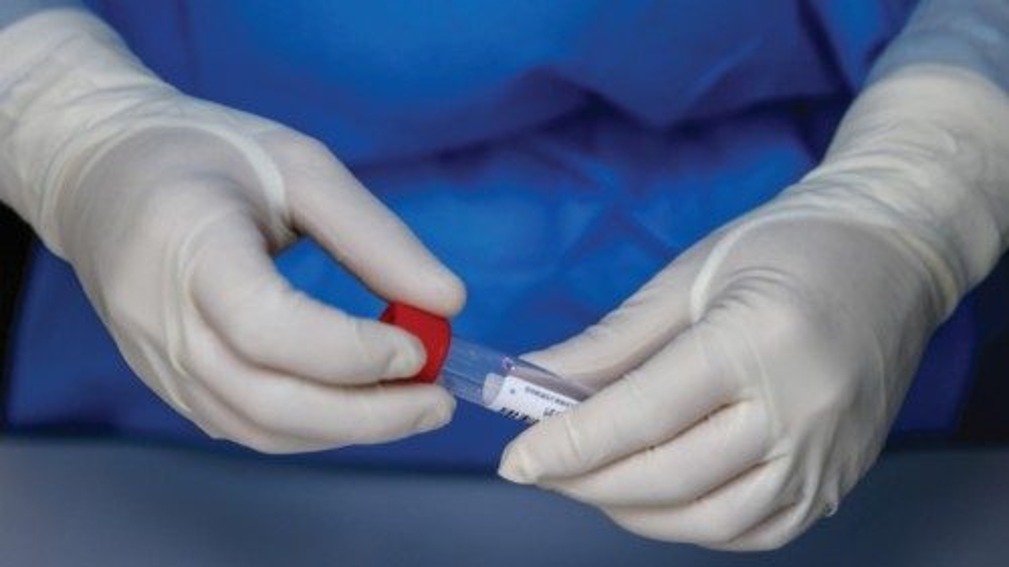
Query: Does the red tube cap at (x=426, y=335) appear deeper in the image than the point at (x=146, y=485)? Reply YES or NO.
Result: NO
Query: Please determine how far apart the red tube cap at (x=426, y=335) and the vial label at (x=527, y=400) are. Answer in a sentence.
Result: The direct distance between the red tube cap at (x=426, y=335) and the vial label at (x=527, y=400) works out to 42 mm.
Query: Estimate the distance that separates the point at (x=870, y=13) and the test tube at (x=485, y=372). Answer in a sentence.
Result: In the real scene, the point at (x=870, y=13) and the test tube at (x=485, y=372) are separated by 242 mm, point to point.
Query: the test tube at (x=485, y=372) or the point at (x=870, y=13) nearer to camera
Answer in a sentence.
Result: From the camera's viewpoint, the closer of the test tube at (x=485, y=372) and the point at (x=870, y=13) is the test tube at (x=485, y=372).
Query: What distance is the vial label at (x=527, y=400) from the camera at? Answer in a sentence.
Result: The vial label at (x=527, y=400) sits 898 mm from the camera.
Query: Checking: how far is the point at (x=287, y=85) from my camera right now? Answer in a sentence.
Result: The distance from the camera to the point at (x=287, y=85) comes out to 1035 mm.
